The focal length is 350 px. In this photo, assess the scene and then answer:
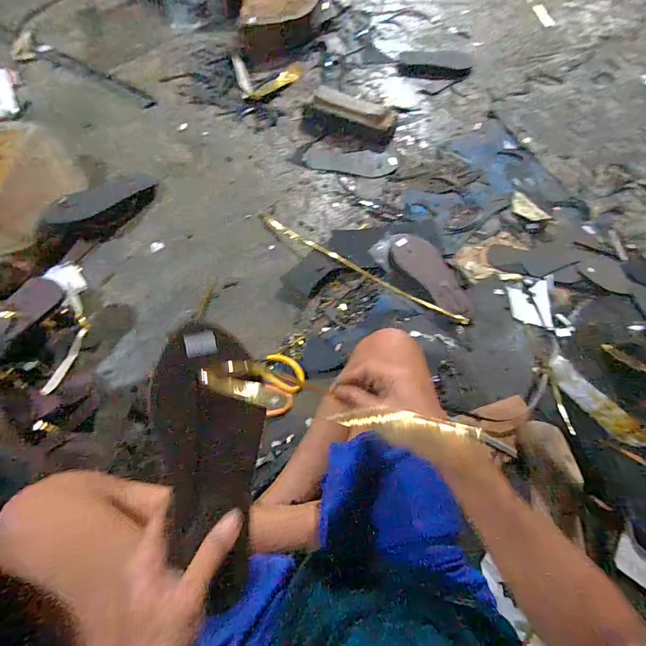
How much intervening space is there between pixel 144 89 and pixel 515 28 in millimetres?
1158

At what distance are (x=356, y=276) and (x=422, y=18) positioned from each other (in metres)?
1.019

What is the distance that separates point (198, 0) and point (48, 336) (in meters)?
1.121

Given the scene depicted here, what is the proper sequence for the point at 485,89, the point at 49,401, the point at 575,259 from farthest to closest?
1. the point at 485,89
2. the point at 575,259
3. the point at 49,401

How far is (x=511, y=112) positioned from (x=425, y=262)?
610 mm

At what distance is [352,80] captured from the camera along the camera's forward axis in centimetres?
102.3

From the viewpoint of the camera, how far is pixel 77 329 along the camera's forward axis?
0.656m

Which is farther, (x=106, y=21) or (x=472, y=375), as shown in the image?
(x=106, y=21)

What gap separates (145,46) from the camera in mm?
1051

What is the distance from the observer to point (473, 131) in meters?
0.946

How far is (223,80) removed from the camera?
1008 millimetres

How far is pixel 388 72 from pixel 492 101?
0.314 metres

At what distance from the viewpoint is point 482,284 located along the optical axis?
30.02 inches

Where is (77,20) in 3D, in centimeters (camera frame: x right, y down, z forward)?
(-73.2, -90.0, 104.5)

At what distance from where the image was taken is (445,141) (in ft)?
3.037

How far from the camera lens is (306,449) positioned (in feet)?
1.820

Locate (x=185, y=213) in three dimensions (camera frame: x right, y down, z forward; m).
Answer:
(-0.313, -0.248, 0.799)

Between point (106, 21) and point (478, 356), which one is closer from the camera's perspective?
point (478, 356)

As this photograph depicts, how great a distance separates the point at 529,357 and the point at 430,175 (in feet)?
1.683

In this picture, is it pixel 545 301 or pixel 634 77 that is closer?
pixel 545 301

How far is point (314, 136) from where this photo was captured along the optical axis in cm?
93.4

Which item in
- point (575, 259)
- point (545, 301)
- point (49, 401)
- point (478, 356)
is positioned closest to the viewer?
point (49, 401)

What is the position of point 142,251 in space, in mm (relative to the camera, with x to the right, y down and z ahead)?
(-390, -154, 759)
